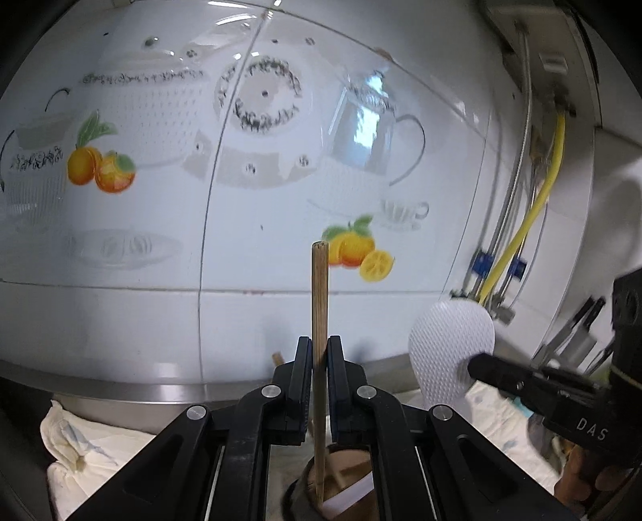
[INFO] depth at point (464,293): 38.1 centimetres
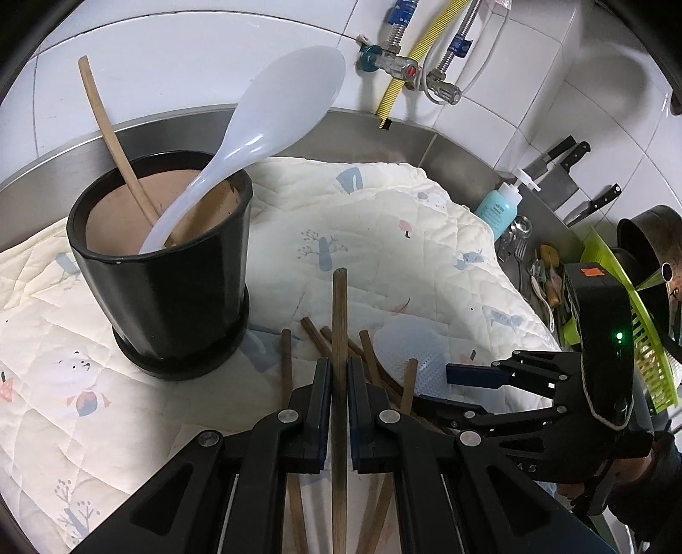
[INFO] depth at point (287,371): 17.8 centimetres
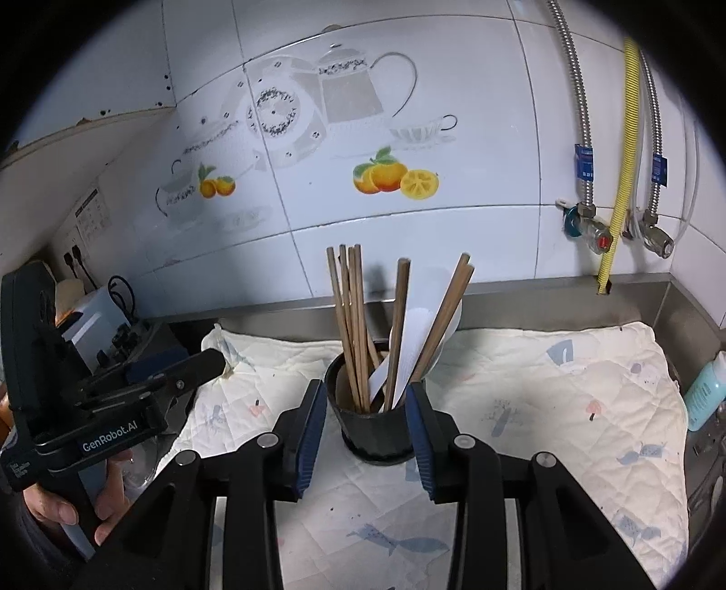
[INFO] depth at point (371,329): 40.2 centimetres
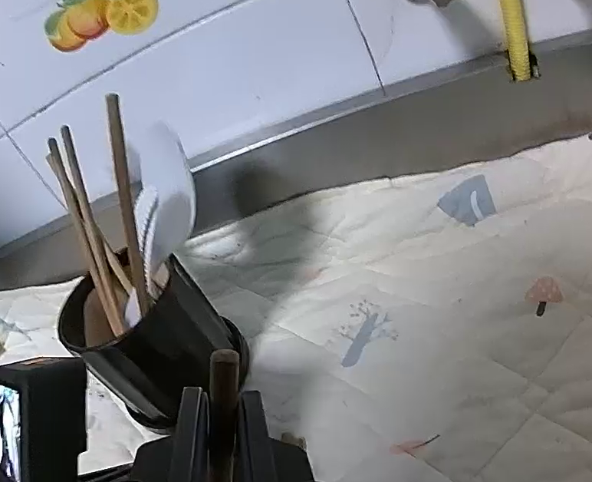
[INFO] depth at point (252,178): 39.9 centimetres
